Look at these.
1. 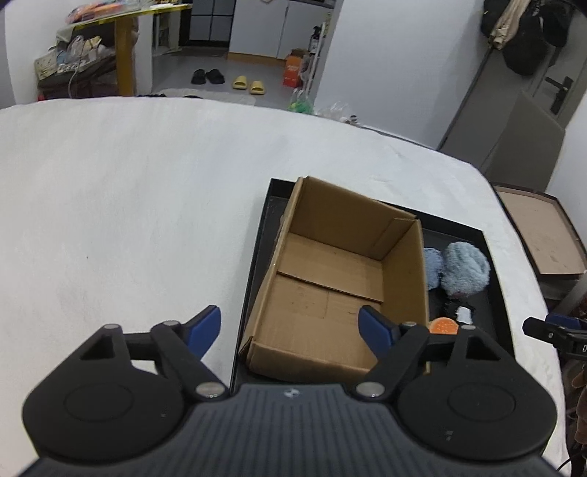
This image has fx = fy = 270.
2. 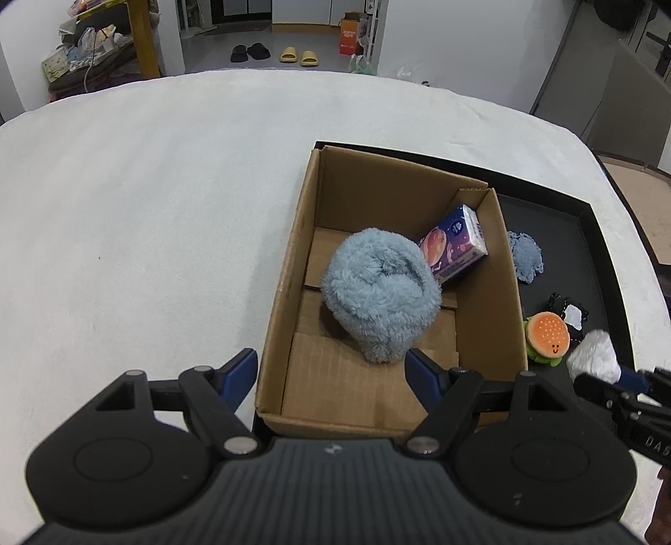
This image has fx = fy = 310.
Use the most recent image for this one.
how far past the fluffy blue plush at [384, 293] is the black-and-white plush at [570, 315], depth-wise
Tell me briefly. The black-and-white plush at [570, 315] sits 61 millimetres further back.
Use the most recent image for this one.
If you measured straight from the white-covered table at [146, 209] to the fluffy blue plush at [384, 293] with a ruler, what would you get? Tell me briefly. approx 295 millimetres
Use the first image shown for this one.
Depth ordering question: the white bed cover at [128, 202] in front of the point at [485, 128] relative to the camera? Yes.
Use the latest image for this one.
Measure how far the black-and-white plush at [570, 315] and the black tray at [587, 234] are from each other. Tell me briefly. It comes to 173 millimetres.
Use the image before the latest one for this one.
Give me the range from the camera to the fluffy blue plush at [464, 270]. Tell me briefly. Roughly 333 millimetres.
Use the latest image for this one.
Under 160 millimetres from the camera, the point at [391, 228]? No.
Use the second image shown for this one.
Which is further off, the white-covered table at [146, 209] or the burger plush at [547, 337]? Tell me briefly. It's the white-covered table.
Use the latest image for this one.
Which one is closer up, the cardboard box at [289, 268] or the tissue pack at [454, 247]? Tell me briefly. Pretty sure it's the cardboard box.
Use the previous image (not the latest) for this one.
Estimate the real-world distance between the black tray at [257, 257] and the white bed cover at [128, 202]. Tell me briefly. Straight line: 222 millimetres.
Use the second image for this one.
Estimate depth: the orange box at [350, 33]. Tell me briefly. That's 1562 millimetres.
